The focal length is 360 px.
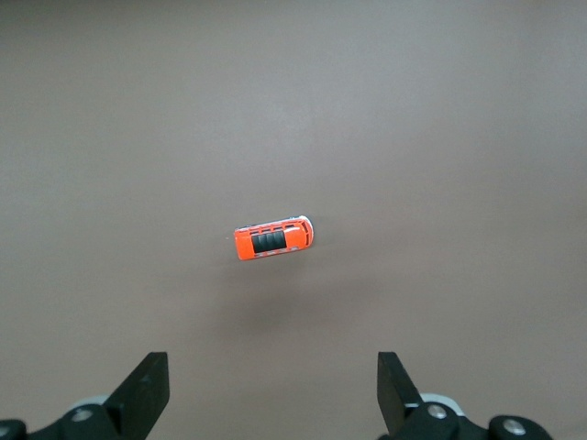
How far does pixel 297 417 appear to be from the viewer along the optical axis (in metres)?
0.639

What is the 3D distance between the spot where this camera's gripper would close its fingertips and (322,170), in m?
0.440

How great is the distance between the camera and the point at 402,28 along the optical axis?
0.542 metres

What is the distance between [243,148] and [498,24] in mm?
439

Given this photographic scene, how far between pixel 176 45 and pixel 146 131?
14.0cm

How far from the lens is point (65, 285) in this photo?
59.9 cm

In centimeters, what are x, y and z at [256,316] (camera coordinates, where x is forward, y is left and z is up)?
(61.1, 6.9, -15.9)

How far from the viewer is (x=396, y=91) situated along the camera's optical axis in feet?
1.823

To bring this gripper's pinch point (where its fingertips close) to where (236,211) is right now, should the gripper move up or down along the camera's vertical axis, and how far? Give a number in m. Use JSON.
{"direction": "up", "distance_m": 0.083}

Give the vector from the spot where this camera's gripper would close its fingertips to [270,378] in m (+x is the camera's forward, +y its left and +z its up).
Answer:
(0.463, 0.036, -0.211)

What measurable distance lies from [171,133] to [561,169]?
634mm

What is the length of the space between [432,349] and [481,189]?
28.8 cm

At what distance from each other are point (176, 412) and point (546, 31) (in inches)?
34.64

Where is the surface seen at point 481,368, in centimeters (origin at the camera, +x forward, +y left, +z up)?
(62.7, -33.0, -25.6)

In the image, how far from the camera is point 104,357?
619 mm

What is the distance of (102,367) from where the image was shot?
0.622m

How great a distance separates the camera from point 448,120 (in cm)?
56.3

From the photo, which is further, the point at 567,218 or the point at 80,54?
the point at 567,218

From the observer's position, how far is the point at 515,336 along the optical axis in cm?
61.9

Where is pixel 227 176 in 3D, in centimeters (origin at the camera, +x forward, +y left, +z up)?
(57.5, 11.1, 7.7)

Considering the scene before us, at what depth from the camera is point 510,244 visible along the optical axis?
1.949ft

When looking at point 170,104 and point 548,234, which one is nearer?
point 170,104

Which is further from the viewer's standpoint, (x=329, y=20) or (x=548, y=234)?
(x=548, y=234)

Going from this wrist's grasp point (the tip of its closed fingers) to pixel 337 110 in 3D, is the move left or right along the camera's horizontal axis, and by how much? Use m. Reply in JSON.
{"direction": "right", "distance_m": 0.074}

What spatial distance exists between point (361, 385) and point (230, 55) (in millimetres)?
596
